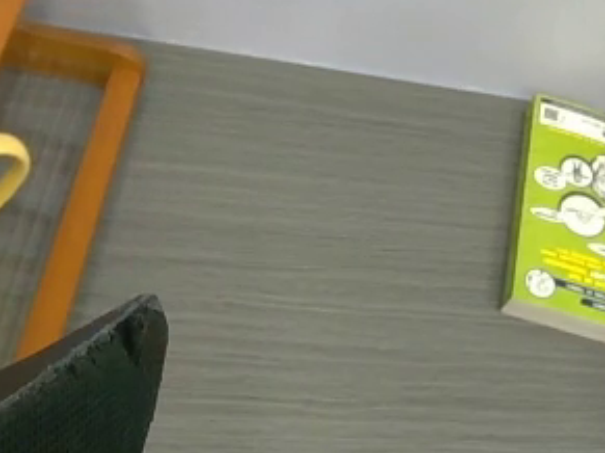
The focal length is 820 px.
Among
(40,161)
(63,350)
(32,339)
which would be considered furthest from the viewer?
(40,161)

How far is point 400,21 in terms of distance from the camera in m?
0.608

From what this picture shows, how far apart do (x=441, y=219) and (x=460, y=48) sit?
14.0 centimetres

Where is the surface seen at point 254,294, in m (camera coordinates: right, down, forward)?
(-0.030, 0.044, 0.548)

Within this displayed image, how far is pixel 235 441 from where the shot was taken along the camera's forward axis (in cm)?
49.7

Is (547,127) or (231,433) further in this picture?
(547,127)

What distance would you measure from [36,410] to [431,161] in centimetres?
54.3

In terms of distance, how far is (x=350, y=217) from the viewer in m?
0.589

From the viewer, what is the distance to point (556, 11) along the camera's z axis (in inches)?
23.22

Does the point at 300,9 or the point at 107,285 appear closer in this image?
the point at 107,285

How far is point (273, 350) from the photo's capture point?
0.530 meters

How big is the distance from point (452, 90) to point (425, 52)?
4.8cm

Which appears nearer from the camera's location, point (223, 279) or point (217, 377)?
point (217, 377)

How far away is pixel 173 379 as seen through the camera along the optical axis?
0.511 metres

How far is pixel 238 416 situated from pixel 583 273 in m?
0.259

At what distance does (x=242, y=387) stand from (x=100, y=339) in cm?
39.9

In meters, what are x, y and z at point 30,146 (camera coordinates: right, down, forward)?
(-0.179, -0.054, 0.577)

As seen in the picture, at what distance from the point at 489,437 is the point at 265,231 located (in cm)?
20.4

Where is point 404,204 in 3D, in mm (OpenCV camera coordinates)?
(76, -16, 602)

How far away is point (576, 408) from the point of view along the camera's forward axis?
0.539 metres

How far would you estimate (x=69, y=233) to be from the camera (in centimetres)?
52.5

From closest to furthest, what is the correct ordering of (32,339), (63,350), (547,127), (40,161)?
(63,350) → (32,339) → (40,161) → (547,127)

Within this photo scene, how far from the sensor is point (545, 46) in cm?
62.3
